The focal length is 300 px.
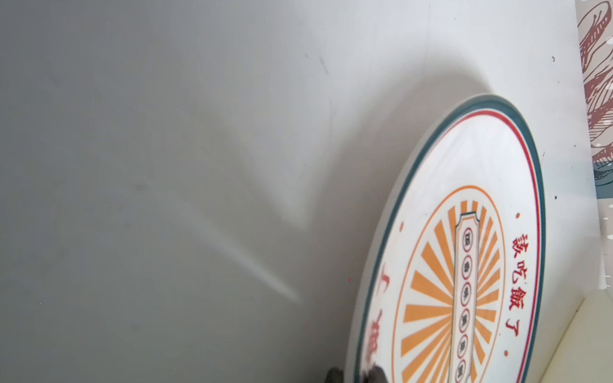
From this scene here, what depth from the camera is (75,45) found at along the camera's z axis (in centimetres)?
5.7

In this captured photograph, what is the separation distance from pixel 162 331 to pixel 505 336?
0.19 meters

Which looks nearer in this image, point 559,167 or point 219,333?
point 219,333

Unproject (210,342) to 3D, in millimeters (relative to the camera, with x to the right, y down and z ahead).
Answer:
(-22, 33, 73)

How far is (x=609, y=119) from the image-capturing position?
32.5cm

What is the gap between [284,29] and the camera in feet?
0.26

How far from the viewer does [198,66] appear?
6.8 cm

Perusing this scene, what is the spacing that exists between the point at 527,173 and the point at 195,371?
0.624 ft

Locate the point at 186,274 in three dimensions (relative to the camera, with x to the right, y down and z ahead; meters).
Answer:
(-0.025, 0.017, 0.069)

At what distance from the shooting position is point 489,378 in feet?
0.53

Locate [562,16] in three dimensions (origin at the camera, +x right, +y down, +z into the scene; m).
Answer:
(0.216, -0.138, 0.233)

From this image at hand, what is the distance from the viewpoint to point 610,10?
0.833 ft

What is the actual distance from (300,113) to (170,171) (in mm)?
35

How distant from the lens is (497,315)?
0.525 feet

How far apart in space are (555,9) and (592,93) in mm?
167

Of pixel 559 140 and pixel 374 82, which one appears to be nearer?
pixel 374 82

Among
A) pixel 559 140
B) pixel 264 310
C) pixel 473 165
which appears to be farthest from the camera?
pixel 559 140

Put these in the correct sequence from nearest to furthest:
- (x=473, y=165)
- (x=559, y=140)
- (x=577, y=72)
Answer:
(x=473, y=165)
(x=559, y=140)
(x=577, y=72)

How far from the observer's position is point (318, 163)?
8.8 centimetres

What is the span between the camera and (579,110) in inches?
11.70

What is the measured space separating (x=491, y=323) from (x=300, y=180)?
0.15 meters

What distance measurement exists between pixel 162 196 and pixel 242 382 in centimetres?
4.7

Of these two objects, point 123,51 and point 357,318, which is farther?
point 357,318
